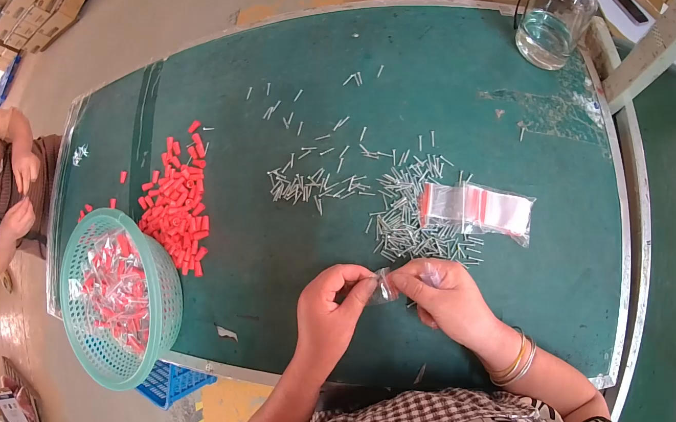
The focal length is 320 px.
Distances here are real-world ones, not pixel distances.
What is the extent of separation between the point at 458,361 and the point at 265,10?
5.992 feet

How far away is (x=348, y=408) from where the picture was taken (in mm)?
321

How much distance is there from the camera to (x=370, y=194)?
15.10 inches

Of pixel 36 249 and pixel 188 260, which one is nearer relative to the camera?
pixel 188 260

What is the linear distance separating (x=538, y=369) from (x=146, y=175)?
64.0 cm

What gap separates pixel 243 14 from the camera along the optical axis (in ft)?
4.971

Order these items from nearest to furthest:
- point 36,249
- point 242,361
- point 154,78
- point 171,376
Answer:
1. point 242,361
2. point 154,78
3. point 36,249
4. point 171,376

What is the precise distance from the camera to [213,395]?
3.912 ft

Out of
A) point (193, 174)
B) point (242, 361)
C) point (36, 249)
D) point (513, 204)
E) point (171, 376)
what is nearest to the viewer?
point (513, 204)

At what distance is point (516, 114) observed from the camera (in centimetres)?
36.2

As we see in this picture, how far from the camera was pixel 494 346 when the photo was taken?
0.846ft

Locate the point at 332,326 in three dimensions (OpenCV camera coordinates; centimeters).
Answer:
(-0.5, 11.0, 28.6)

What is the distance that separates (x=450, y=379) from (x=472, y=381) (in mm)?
29

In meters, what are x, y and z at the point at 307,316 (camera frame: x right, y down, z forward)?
(-0.029, 0.101, 0.290)

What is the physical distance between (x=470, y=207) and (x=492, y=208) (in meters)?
0.028

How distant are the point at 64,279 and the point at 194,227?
275 mm

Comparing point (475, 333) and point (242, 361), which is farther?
point (242, 361)

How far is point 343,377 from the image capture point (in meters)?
0.358

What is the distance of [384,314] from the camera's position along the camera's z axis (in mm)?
358

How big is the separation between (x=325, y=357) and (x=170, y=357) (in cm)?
28.7

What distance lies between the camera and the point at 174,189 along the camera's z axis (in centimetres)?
43.9

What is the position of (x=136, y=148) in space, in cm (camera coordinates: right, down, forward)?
(-37.6, -12.8, 49.7)

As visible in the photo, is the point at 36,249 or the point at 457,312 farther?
the point at 36,249
